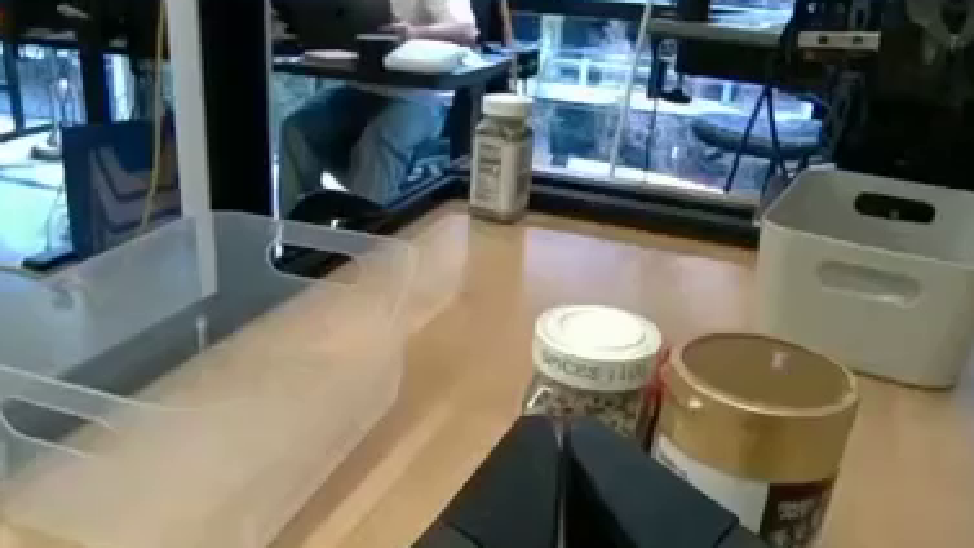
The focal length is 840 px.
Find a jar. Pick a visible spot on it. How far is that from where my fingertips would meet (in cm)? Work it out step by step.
Where the fingertips would meet: pixel (534, 457), depth ≈ 11.0 cm
Jar: pixel (505, 135), depth ≈ 72.5 cm
Ahead = object depth - fingertip depth = 72.5 - 11.0 = 61.5 cm
Right of the fingertips ≈ 3.1 cm
Down from the fingertips ≈ -17.1 cm
Distance = √(ahead² + right² + down²) = √(61.5² + 3.1² + (-17.1)²) = 63.9 cm
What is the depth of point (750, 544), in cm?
7.0
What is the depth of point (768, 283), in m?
0.516
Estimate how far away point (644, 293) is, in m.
0.611
